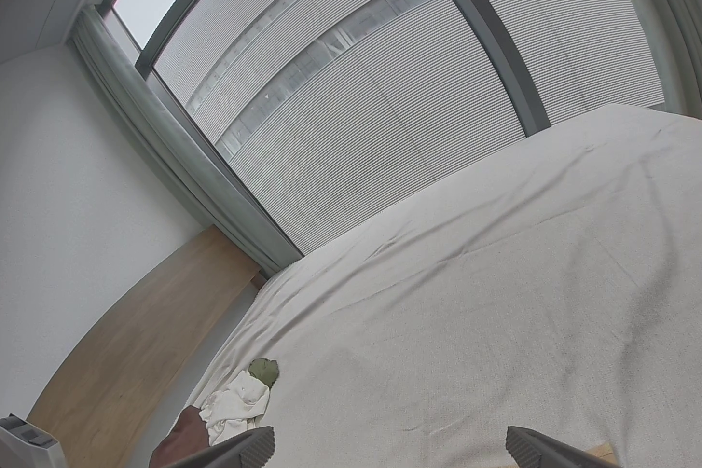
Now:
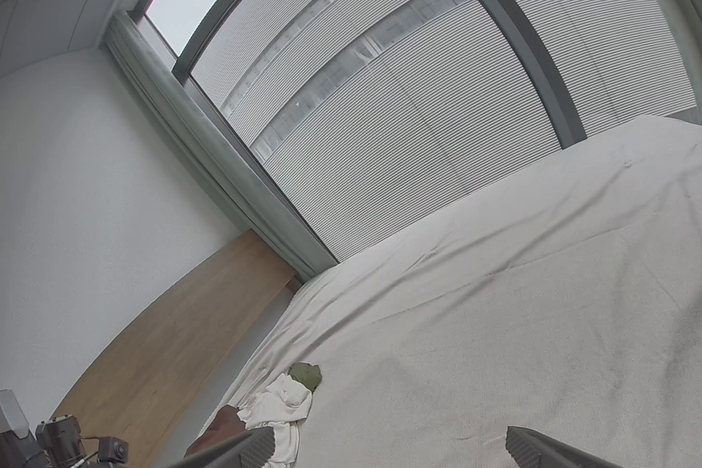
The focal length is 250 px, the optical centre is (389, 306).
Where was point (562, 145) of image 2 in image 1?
[526, 134]
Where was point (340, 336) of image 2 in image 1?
[299, 329]
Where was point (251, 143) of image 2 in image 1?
[219, 137]
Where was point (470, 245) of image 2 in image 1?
[427, 233]
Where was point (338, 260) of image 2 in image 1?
[303, 253]
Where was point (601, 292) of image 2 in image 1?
[554, 274]
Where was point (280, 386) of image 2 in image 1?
[238, 383]
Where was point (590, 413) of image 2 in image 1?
[540, 400]
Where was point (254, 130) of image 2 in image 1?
[222, 124]
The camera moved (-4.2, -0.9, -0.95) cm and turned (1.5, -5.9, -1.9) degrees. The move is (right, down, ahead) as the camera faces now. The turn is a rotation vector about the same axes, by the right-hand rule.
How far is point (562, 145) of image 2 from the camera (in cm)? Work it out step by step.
In image 1: (526, 134)
Lens distortion: too large to triangulate
Depth by eye: about 83.3 cm
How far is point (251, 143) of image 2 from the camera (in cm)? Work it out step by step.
In image 1: (219, 137)
Lens distortion: too large to triangulate
Depth by eye: about 112.7 cm
